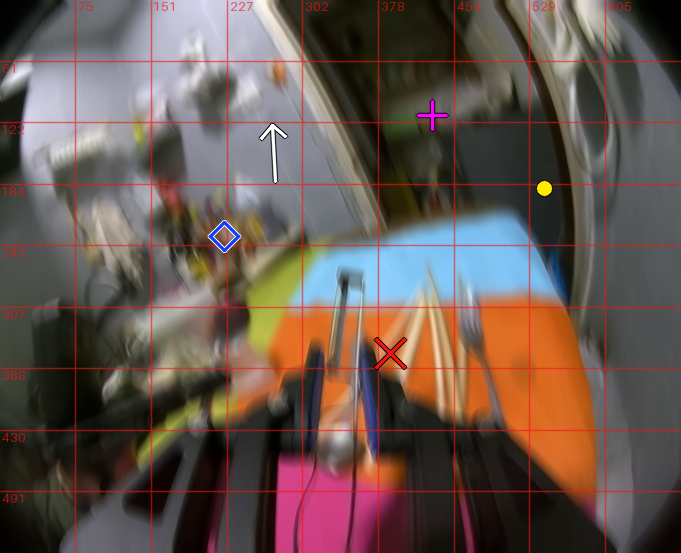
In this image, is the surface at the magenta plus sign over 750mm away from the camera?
yes
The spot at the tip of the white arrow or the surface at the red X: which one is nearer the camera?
surface at the red X
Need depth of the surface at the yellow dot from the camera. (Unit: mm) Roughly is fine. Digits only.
814
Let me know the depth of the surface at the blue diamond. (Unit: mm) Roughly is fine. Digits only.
778
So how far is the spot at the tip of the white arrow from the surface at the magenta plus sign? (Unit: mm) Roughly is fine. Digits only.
1415
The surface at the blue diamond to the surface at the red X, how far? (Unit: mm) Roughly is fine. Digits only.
714
